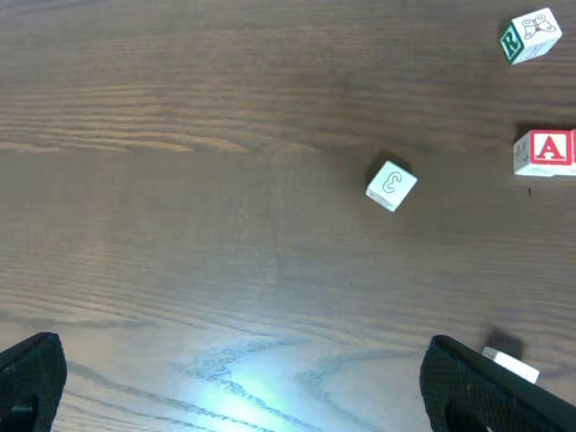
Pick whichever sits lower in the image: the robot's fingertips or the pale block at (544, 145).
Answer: the robot's fingertips
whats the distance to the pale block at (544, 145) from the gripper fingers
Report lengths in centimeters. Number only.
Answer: 34.4
